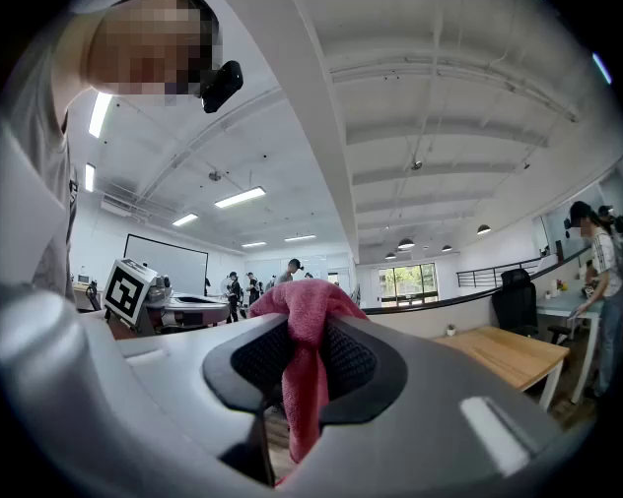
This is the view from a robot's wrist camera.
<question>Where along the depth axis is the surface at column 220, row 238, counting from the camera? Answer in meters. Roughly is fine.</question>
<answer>5.3 m.</answer>
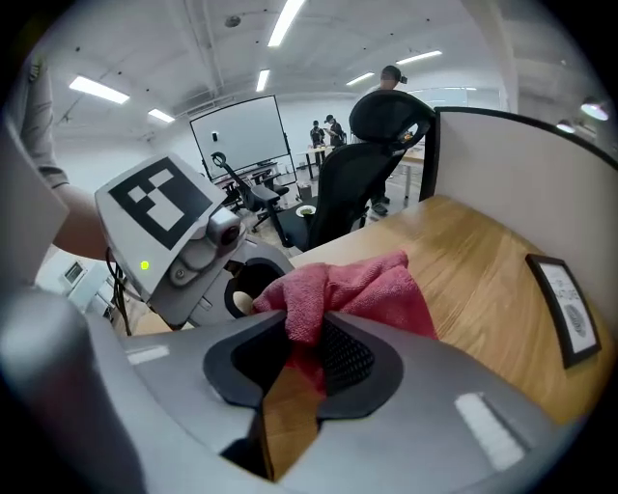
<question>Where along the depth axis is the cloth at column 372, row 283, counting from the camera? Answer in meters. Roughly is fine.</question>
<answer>0.1 m.</answer>
